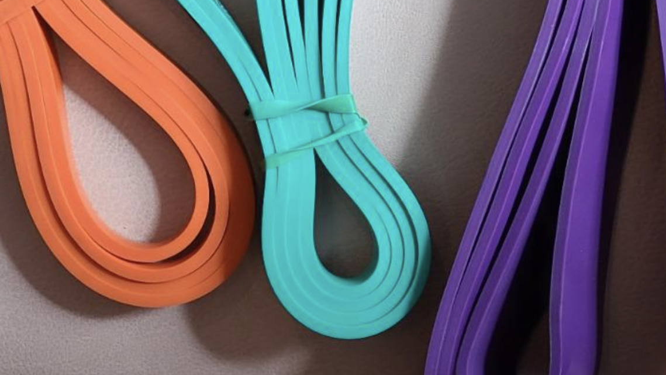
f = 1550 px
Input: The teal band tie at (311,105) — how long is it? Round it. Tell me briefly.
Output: My estimate is 4cm.
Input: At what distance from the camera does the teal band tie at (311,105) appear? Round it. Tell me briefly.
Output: Approximately 55cm.
